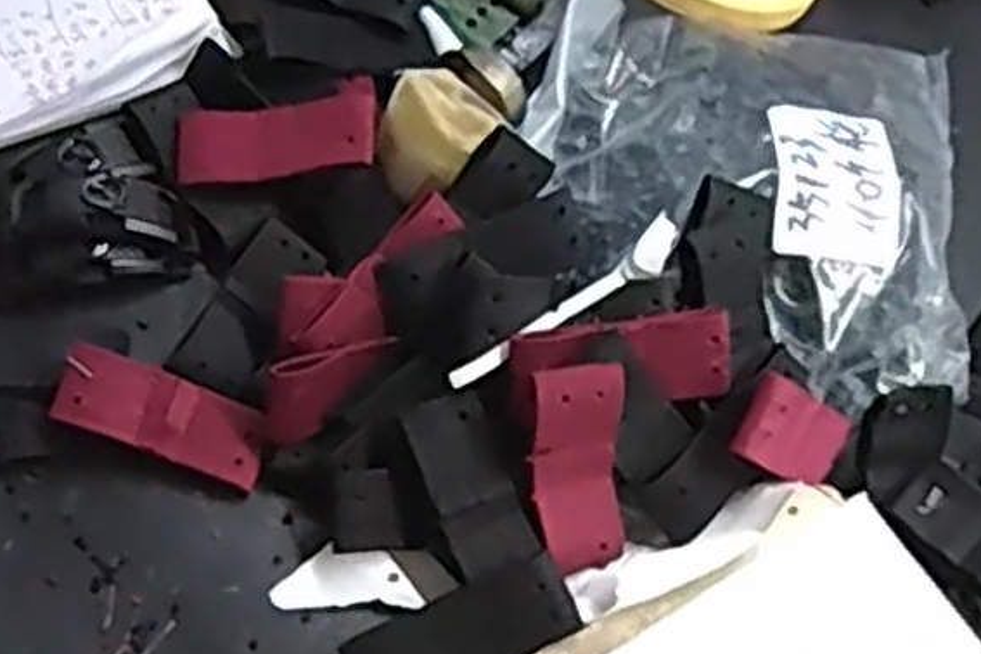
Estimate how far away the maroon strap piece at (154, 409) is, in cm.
38.3
